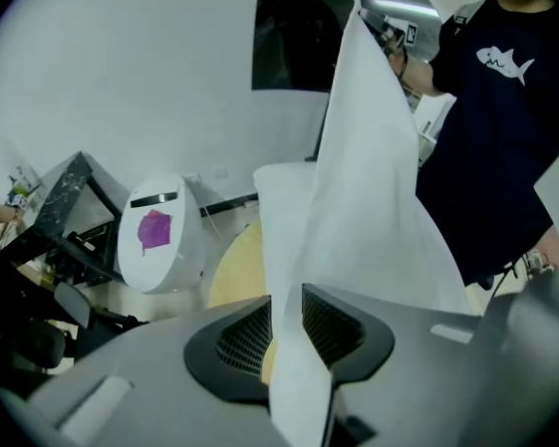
Input: Which is nearer to us in this shot, pixel x=218, y=272 or pixel x=218, y=238?
Output: pixel x=218, y=272
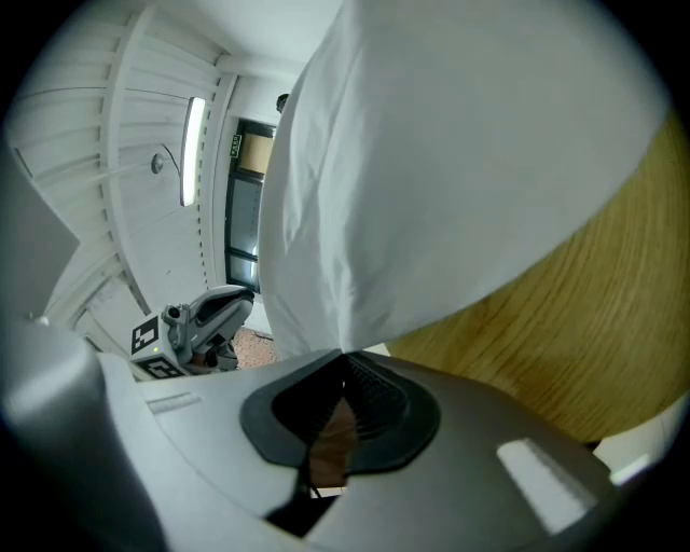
Input: Which is nearer to us in this shot, pixel x=249, y=339 or pixel x=216, y=259?
Output: pixel x=216, y=259
